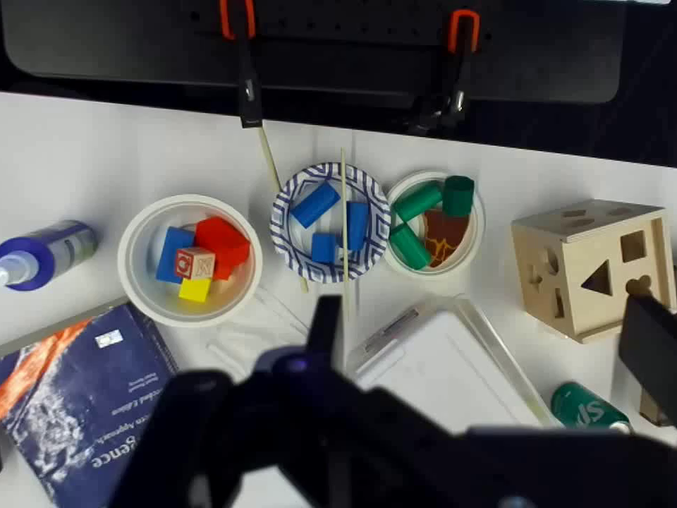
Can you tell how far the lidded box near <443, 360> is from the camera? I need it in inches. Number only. 24.1
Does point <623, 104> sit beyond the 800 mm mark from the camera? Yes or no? Yes
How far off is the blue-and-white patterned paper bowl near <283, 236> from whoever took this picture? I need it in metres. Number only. 0.634
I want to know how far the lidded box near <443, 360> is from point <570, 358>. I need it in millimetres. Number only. 301
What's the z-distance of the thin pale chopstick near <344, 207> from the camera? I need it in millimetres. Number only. 645
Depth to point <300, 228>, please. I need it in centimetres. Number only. 67.1
